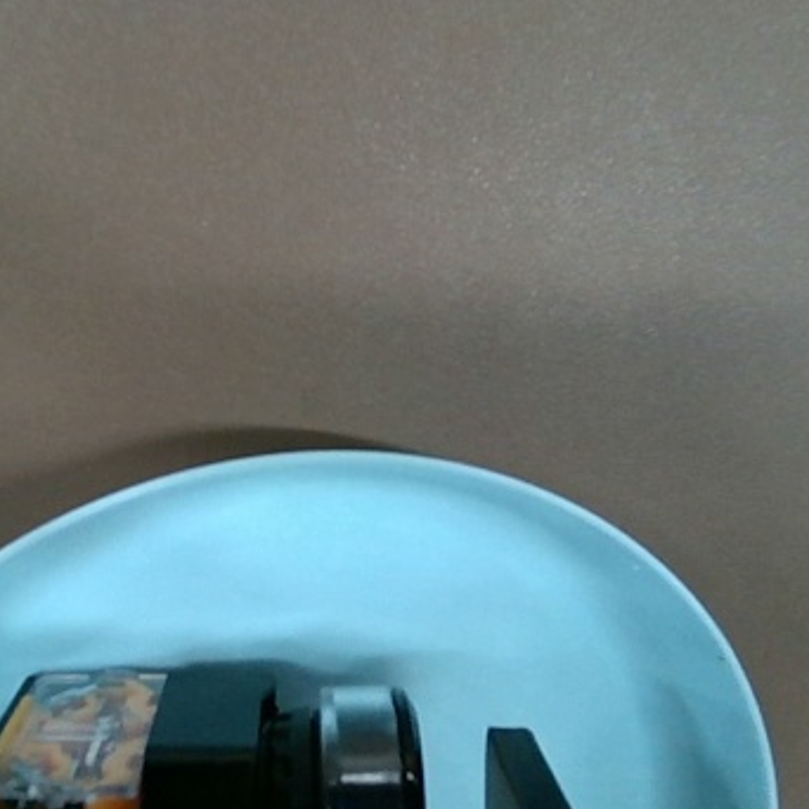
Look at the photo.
Determine if the light blue plate at (457, 585) is positioned left of the end effector. True or false?
false
From the end effector's own viewpoint, up or down to point at the light blue plate at (457, 585)?
up
How much does the wrist need to advance for the fingertips to be even with the light blue plate at (457, 585), in meters?
0.008 m
